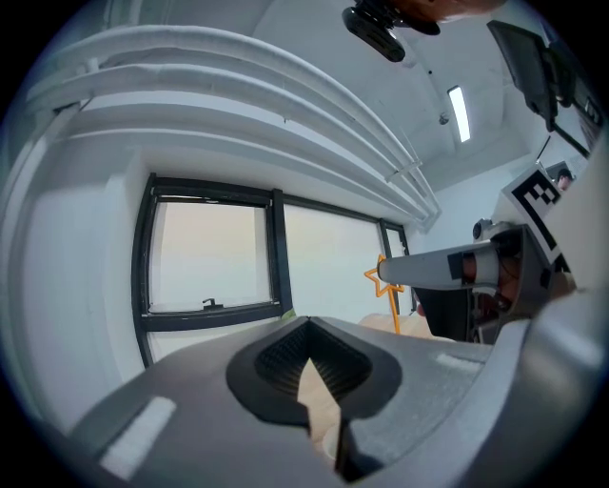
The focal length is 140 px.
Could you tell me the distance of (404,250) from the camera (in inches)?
89.02

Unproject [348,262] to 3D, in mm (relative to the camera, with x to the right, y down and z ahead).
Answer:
(437, 181, 1400)

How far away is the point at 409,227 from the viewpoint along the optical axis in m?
2.256

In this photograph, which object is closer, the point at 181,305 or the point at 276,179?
the point at 181,305

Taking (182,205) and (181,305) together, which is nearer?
(181,305)

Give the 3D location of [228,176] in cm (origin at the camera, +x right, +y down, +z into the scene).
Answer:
(-50.0, -44.5, 82.7)

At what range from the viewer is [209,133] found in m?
0.616

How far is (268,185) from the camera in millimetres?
996

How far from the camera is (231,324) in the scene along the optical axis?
27.92 inches

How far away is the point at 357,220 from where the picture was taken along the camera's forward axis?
1.662 meters

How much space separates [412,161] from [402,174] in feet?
0.588

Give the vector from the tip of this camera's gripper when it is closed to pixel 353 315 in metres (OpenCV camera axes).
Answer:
(0.460, 0.639, 1.163)

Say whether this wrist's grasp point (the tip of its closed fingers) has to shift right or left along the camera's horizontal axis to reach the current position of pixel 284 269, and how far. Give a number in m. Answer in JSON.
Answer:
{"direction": "left", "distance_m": 0.147}

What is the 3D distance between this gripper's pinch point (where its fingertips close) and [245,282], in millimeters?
858

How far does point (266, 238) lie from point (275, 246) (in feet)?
0.319

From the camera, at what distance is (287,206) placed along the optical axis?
45.74 inches

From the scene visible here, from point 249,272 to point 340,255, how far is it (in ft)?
2.760

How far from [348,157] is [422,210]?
2182mm

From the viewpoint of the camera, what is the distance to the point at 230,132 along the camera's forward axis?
2.234 feet

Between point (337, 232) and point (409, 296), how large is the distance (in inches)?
75.52

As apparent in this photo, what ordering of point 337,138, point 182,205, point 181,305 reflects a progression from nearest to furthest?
1. point 181,305
2. point 182,205
3. point 337,138

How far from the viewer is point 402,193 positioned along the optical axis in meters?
1.693

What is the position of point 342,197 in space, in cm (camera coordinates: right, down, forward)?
(34.2, -43.6, 127.6)

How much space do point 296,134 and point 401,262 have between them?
1.031 m

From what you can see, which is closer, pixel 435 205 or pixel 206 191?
pixel 206 191

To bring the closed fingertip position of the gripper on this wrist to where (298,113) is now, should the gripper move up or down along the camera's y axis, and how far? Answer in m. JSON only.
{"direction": "up", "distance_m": 0.773}

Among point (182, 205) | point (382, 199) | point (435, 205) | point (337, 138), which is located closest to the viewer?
point (182, 205)
